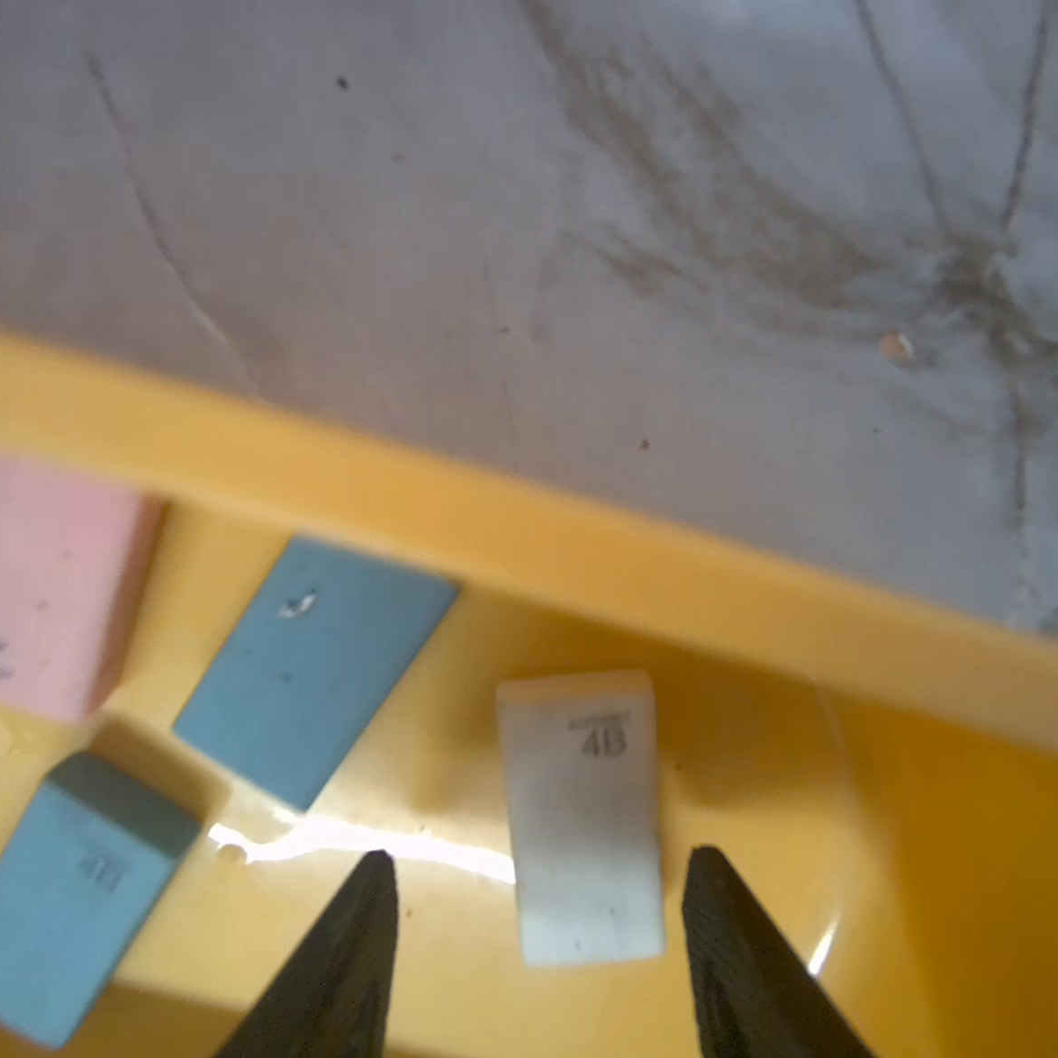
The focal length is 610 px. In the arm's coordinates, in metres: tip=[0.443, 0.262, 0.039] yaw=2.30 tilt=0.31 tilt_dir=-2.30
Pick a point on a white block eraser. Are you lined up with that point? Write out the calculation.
White block eraser: pixel (582, 804)
Spot straight below the gripper: (549, 872)
Error right in the picture ≈ 0.005 m
Error up in the picture ≈ 0.012 m
Picture right, in the arm's axes = (cos(yaw), sin(yaw)) = (cos(2.30), sin(2.30)) = (-0.666, 0.746)
Picture up, in the arm's axes = (-sin(yaw), cos(yaw)) = (-0.746, -0.666)
Move = error right · picture right + error up · picture up = 0.005 · (-0.666, 0.746) + 0.012 · (-0.746, -0.666) = (-0.012, -0.004) m
New position = tip + move = (0.443, 0.262) + (-0.012, -0.004) = (0.431, 0.258) m
Length of the move = √((-0.012)² + (-0.004)²) = 0.013 m
Lined up (within 0.02 m)? 0.013 < 0.02, so yes
